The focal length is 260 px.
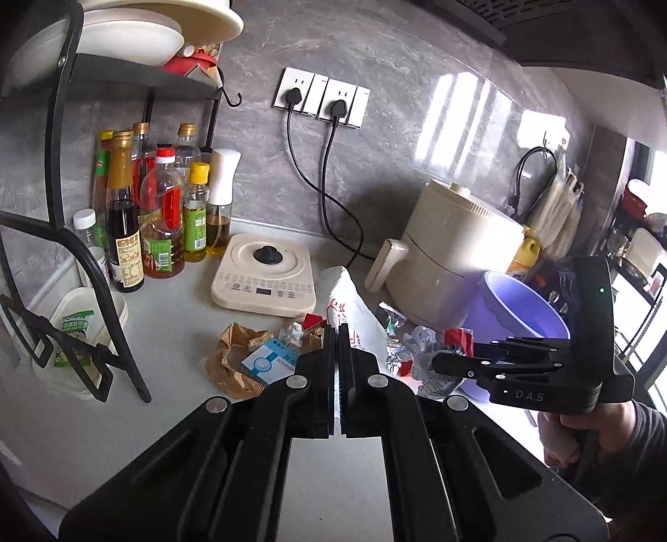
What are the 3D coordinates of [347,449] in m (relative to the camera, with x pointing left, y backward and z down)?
(-0.017, -0.239, 0.207)

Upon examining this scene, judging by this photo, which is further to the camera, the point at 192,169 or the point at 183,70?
the point at 192,169

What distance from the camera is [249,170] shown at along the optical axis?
48.5 cm

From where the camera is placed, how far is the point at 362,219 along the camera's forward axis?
58.1 cm

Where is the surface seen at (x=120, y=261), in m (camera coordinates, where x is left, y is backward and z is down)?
(0.321, -0.288, -0.009)

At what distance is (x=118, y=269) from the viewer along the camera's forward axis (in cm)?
29.3

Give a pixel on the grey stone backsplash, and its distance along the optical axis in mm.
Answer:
(396, 124), 470 mm

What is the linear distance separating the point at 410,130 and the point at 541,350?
0.488m

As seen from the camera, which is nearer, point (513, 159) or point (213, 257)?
point (213, 257)

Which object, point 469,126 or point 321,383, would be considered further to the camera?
point 469,126

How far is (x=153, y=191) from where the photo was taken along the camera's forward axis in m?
0.309

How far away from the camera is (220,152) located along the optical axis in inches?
15.19

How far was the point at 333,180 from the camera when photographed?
0.524 meters

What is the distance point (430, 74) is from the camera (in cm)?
40.8

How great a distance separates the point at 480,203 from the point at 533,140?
1.151ft

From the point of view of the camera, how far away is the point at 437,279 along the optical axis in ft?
1.368

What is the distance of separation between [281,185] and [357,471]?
1.685 ft

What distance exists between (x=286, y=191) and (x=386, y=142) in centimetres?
23.8
